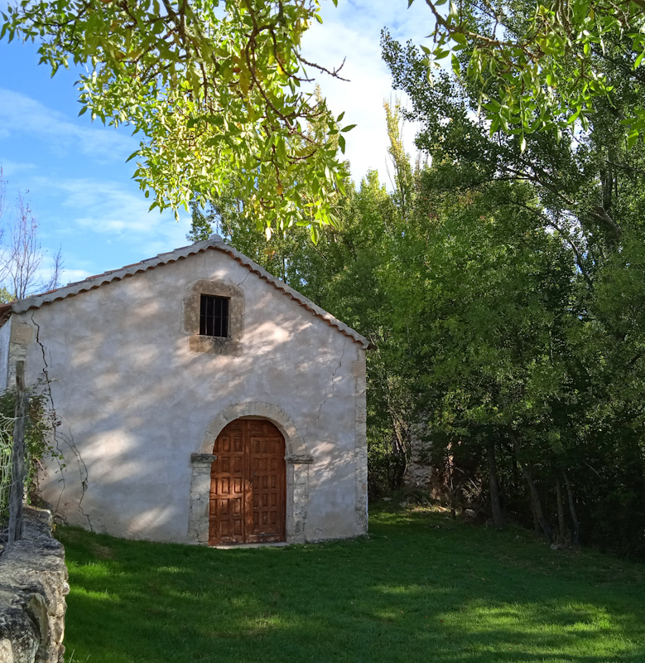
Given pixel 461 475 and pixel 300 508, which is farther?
pixel 461 475

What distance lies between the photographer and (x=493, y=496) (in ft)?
50.5

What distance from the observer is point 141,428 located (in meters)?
11.3

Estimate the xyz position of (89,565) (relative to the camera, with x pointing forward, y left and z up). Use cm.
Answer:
(840, 316, -317)

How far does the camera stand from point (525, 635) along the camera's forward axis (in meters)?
7.31

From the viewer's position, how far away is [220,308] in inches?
492

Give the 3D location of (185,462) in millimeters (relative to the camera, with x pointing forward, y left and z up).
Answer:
(11516, 2542, -2442)

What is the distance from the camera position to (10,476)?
589 centimetres

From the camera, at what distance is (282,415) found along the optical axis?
41.3ft

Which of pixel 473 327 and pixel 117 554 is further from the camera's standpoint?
pixel 473 327

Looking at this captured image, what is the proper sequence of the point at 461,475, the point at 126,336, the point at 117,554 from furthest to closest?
the point at 461,475, the point at 126,336, the point at 117,554

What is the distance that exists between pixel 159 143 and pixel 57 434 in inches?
202

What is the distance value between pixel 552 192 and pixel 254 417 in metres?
9.62

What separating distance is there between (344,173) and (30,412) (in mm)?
7505

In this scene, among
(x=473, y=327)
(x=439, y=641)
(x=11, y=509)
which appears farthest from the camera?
(x=473, y=327)

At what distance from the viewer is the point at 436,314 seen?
15117 millimetres

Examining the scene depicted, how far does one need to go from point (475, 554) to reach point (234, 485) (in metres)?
4.93

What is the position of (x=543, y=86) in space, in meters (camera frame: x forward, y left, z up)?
(6.17, -2.20, 2.44)

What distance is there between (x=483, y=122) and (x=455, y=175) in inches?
55.3

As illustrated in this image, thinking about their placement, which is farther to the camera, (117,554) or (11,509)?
(117,554)

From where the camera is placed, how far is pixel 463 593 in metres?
9.03

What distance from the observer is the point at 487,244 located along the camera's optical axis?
15.0 m

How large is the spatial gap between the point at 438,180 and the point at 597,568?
9.67 metres
